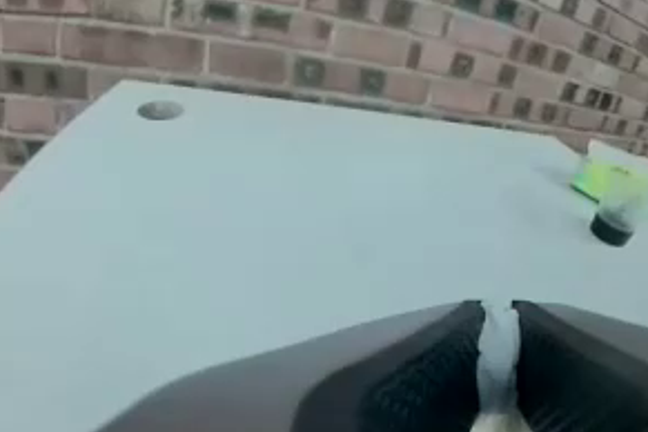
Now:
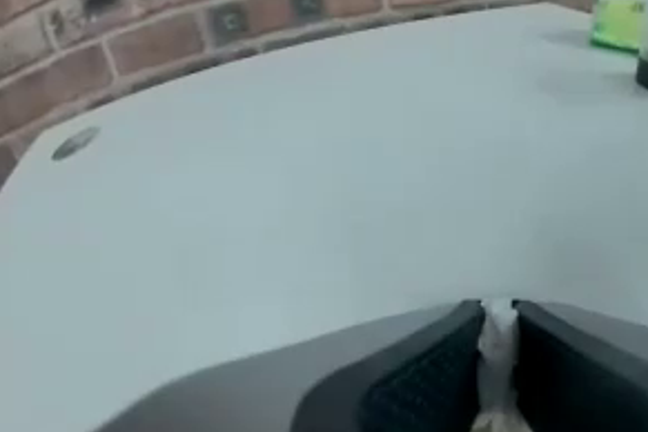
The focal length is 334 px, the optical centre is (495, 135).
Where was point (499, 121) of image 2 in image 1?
[482, 228]
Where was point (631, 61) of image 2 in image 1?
[592, 210]
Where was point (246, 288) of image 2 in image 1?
[301, 275]
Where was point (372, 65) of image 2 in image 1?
[406, 152]
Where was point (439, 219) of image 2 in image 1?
[427, 277]
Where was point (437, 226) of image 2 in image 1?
[425, 280]
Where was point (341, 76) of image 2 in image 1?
[382, 153]
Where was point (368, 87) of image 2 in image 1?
[400, 170]
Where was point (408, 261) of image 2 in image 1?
[403, 294]
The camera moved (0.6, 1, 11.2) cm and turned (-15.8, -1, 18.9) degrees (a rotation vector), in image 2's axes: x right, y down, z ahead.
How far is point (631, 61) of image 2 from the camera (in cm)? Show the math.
In image 1: (592, 210)
Lens distortion: too large to triangulate
Depth by eye ≈ 34.6 cm
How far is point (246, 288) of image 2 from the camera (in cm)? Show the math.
In image 1: (301, 275)
Lens distortion: too large to triangulate
Depth by eye ≈ 11.8 cm
